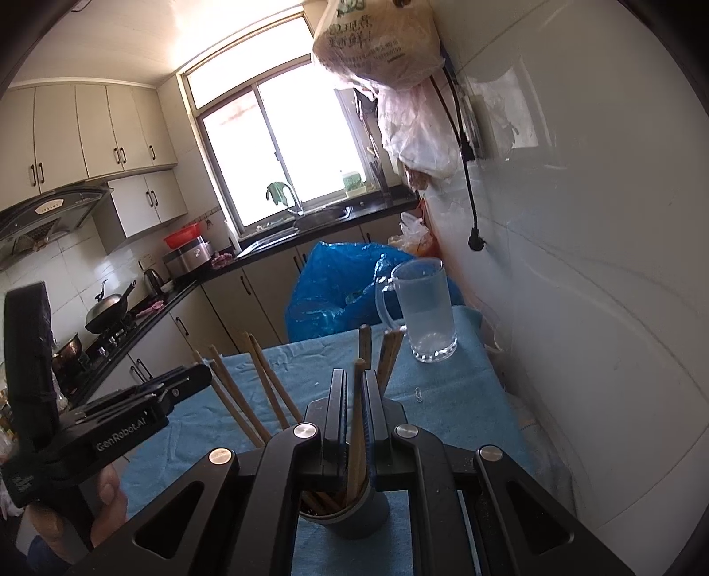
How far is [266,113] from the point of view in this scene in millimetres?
1497

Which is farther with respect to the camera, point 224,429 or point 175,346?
point 175,346

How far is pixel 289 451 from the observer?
0.066 metres

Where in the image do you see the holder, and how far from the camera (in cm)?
[368,514], 18.5 cm

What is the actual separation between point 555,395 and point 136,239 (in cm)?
213.1

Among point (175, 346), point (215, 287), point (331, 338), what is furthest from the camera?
point (215, 287)

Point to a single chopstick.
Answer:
(356, 443)

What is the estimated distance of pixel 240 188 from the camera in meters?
1.778

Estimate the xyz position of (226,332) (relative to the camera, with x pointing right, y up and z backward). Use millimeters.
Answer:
(-794, -162, -1634)

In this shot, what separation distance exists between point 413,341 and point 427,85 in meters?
0.495

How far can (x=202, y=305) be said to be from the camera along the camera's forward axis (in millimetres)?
1484

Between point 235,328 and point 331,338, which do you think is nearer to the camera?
point 331,338

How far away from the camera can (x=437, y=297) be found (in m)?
0.362

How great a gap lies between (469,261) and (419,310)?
0.420 meters

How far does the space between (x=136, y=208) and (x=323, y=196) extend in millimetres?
1297

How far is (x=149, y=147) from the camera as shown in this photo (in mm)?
1263

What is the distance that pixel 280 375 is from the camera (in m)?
0.493

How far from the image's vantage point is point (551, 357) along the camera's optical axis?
33.0cm

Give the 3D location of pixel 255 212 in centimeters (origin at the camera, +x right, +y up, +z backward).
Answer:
(-69.8, 70.6, -185.5)
